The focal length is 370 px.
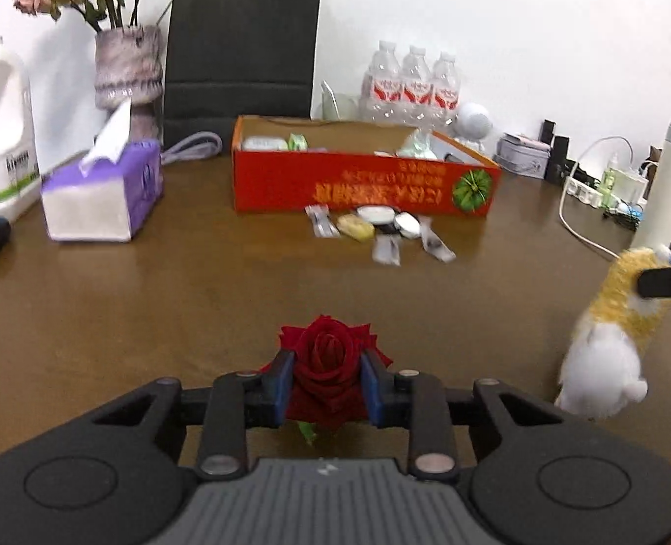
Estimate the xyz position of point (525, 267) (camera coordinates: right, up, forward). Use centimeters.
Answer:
(20.0, 0.5, 35.1)

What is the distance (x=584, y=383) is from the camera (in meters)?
0.159

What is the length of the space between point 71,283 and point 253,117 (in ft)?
1.278

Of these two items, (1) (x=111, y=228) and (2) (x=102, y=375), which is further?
(1) (x=111, y=228)

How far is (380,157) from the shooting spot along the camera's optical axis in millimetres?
379

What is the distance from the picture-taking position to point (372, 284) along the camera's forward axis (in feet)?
0.964

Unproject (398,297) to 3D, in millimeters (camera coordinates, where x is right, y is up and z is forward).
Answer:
(49, -19, 283)

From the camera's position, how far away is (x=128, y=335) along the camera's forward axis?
21.4cm

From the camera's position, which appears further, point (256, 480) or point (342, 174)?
point (342, 174)

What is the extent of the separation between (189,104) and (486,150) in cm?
63.7

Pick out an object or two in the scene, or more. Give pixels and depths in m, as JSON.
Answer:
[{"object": "red rose", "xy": [329, 371], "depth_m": 0.134}, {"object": "red cardboard box", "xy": [359, 185], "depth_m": 0.393}, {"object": "tabletop", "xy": [134, 292], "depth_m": 0.252}]

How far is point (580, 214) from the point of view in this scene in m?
0.549

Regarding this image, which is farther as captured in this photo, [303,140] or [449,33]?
[449,33]

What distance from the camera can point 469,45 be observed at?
2.046 ft

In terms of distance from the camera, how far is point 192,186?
440mm

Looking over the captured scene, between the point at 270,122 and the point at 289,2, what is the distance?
21.2 cm

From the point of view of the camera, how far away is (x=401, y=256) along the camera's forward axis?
0.339m

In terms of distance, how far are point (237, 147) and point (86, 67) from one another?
54.3cm
